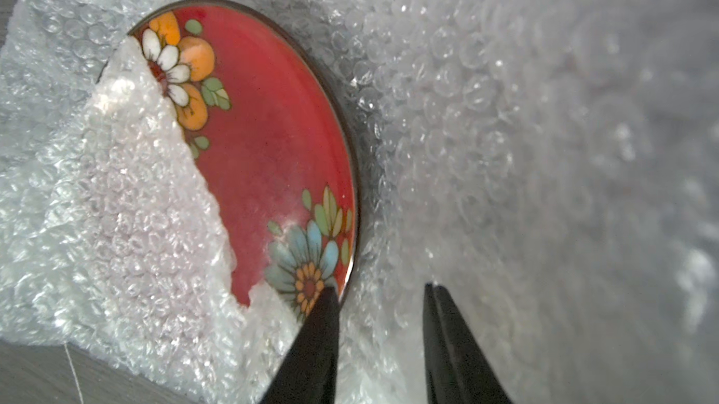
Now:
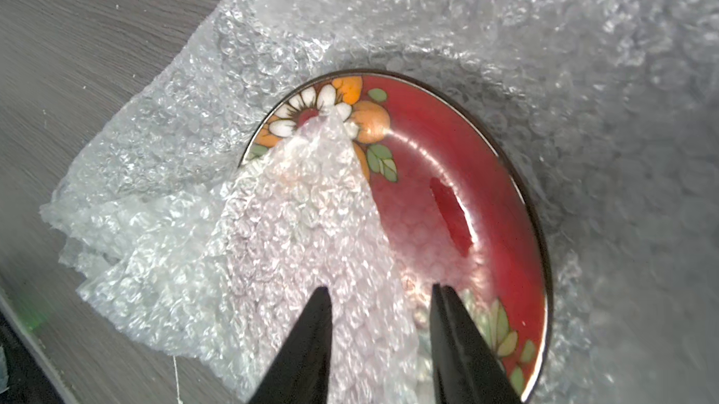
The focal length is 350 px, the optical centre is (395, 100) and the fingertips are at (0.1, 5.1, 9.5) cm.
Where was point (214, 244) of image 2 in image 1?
[53, 212]
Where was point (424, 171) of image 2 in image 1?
[249, 90]
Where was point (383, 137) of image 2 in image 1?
[212, 69]
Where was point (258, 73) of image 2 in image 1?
[91, 45]
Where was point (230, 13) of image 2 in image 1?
out of view
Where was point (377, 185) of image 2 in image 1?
[215, 118]
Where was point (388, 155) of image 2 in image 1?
[219, 86]
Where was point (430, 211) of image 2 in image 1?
[261, 126]
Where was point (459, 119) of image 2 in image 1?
[256, 23]
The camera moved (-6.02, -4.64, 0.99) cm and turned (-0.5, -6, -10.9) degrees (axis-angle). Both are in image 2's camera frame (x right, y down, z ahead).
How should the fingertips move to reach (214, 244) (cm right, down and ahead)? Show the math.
In image 1: (53, 212)
Lens distortion: small
Corrected for the turn = (53, 212) rotated by (0.5, 6, 10.9) degrees = (106, 142)
Disparity in x = 106 - 214 = -108 px
Pixels from centre = 106 - 395 = -289 px
Depth = (focal length * move right - pixels from centre * move ahead) / disparity = (350 * (-6.02) - (-289) * 0.99) / (-108) = (-2107 - (-286.11)) / (-108) = -1820.89 / (-108) = 16.9 cm
Right of the camera ~ -8.8 cm
Down from the camera ~ 6.5 cm
Offset = (right, down, depth) - fingertips = (-8.8, 6.5, 16.9) - (0.1, 5.1, 9.5) = (-8.9, 1.4, 7.4) cm
Between the fingers? no
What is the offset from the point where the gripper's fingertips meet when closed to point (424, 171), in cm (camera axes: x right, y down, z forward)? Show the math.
In image 1: (249, 90)
Lens distortion: small
Corrected for the turn = (249, 90) rotated by (0.5, 6, 10.9) degrees = (295, 64)
Disparity in x = 295 - 424 = -129 px
Pixels from centre = 295 - 395 = -100 px
Depth = (focal length * move right - pixels from centre * move ahead) / disparity = (350 * (-6.02) - (-100) * 0.99) / (-129) = (-2107 - (-99)) / (-129) = -2008 / (-129) = 15.6 cm
Right of the camera ~ 1.3 cm
Down from the camera ~ 3.0 cm
Offset = (right, down, depth) - fingertips = (1.3, 3.0, 15.6) - (0.1, 5.1, 9.5) = (1.2, -2.1, 6.1) cm
Between the fingers? no
